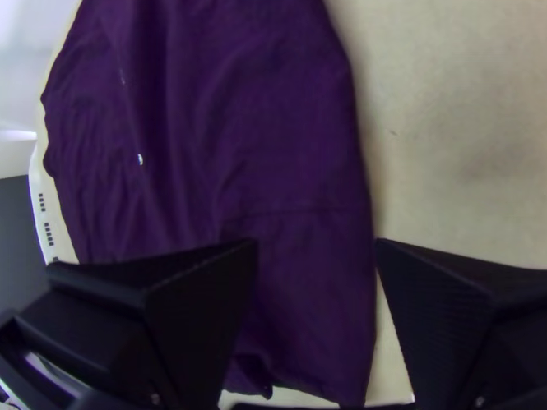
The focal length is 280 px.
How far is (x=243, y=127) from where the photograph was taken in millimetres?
179

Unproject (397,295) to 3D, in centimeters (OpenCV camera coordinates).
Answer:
(4.0, 3.1, 8.4)

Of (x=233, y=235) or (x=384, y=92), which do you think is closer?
(x=384, y=92)

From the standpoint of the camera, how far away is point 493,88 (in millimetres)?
98

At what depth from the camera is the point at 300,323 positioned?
0.625ft

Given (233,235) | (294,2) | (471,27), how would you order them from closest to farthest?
(471,27) → (294,2) → (233,235)

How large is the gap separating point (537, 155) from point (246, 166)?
174 mm

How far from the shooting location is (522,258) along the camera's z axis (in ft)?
0.35

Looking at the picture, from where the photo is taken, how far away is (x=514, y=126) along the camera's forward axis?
0.316 ft

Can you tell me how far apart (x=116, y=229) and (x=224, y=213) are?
199 mm

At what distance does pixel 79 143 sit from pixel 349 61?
1.338 feet

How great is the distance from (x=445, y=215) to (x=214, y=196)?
0.502ft

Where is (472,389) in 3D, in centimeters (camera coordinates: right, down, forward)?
(3.9, 4.2, 3.9)

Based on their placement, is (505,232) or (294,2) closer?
(505,232)

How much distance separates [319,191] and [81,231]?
1.347 feet

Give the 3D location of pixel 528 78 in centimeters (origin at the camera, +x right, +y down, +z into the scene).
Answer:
(12.3, -6.0, 8.5)

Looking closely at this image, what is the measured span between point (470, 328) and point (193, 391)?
0.232ft

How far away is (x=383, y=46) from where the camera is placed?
0.12m

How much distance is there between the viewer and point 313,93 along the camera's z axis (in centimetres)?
14.6

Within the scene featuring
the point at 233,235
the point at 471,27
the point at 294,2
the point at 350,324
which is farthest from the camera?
the point at 233,235

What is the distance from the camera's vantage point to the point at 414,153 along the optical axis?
0.13m

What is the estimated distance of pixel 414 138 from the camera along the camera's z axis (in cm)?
12.7

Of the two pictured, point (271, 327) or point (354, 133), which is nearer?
point (354, 133)
